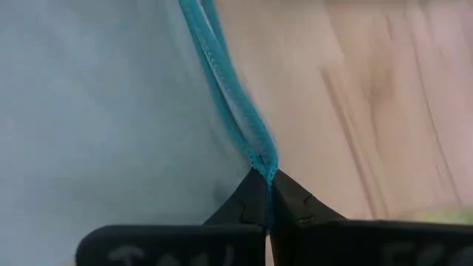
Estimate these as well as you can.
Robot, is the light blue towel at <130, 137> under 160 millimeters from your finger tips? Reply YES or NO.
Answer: YES.
